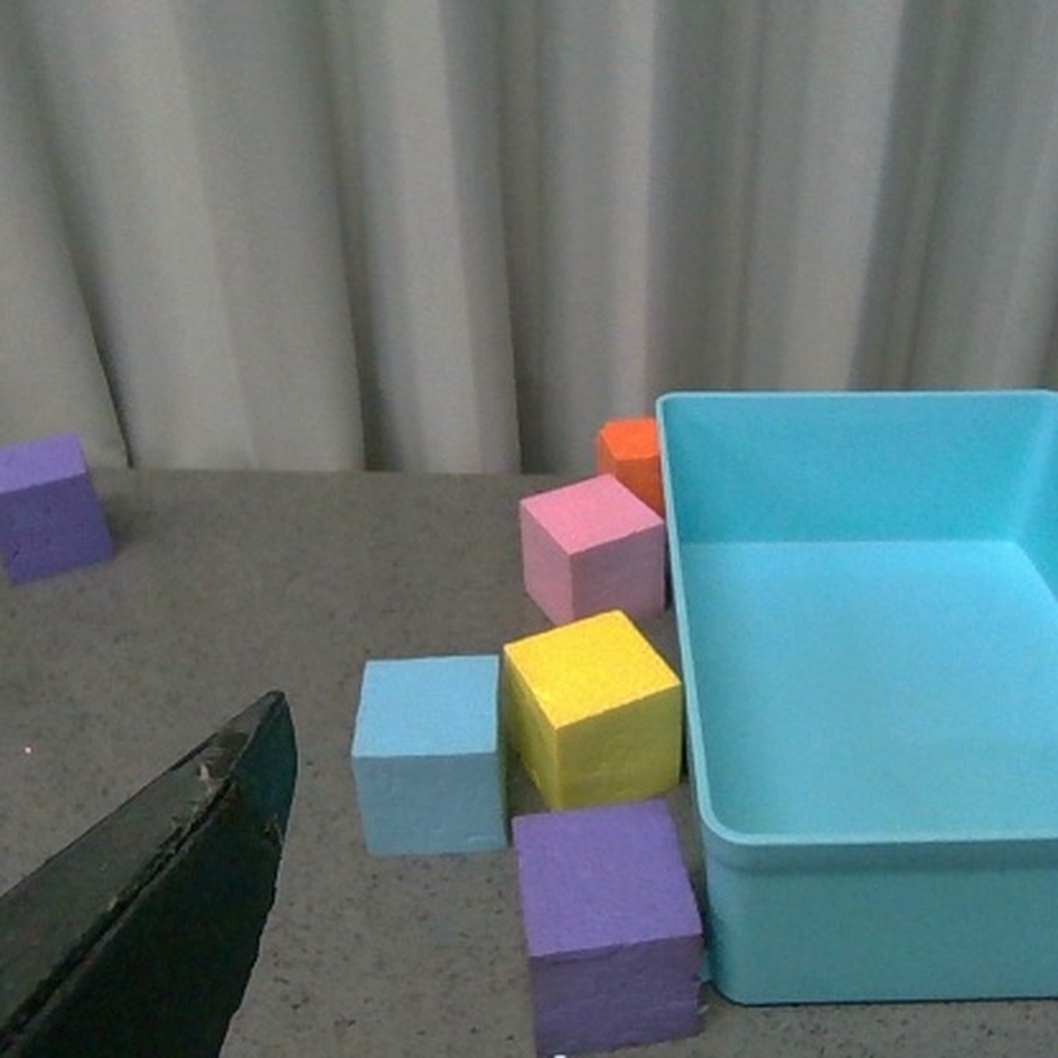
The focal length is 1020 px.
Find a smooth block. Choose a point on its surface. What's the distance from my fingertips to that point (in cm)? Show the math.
Where the fingertips would meet: pixel (686, 720), depth: about 10.0 cm
Smooth block: pixel (428, 754), depth: about 40.6 cm
Forward = object depth - fingertip depth = 40.6 - 10.0 = 30.6 cm
Right of the fingertips: about -7.9 cm
Down from the fingertips: about 8.2 cm
Total distance = sqrt(forward^2 + right^2 + down^2) = sqrt(30.6^2 + (-7.9)^2 + 8.2^2) = 32.6 cm
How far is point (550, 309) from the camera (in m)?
0.717
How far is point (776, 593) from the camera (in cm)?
59.1
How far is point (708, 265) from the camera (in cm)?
70.2
